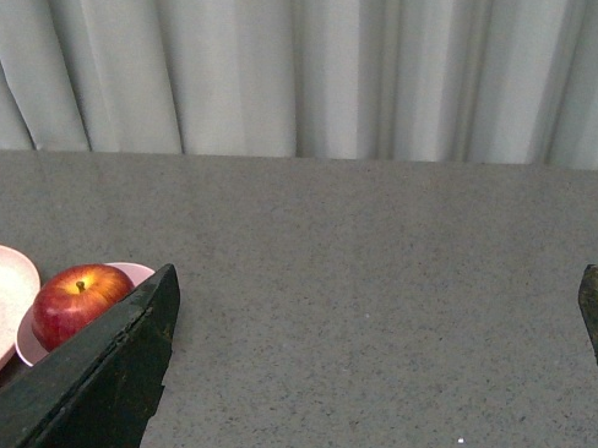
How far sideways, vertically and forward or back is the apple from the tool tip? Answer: You'd move 20.4 centimeters to the left, 20.6 centimeters down and 20.6 centimeters forward.
